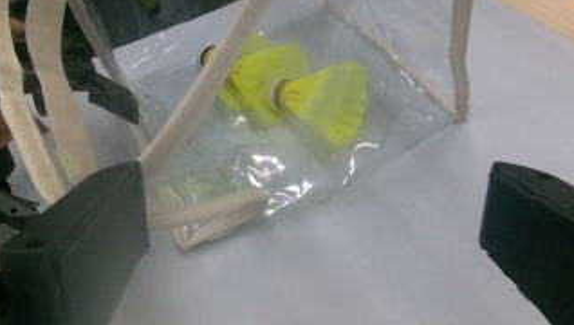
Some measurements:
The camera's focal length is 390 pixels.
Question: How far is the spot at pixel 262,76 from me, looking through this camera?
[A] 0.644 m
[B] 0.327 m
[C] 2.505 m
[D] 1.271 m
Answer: B

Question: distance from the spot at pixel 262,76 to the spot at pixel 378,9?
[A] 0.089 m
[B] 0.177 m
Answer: B

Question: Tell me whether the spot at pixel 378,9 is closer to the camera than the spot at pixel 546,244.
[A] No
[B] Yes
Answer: A

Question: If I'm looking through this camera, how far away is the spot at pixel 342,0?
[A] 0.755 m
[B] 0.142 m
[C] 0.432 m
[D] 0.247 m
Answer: C

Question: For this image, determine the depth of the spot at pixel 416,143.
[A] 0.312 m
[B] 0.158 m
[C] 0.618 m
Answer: A

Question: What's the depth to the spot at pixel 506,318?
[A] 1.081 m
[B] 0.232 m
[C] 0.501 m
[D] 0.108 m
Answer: B

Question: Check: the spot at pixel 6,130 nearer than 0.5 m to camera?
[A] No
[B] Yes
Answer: B

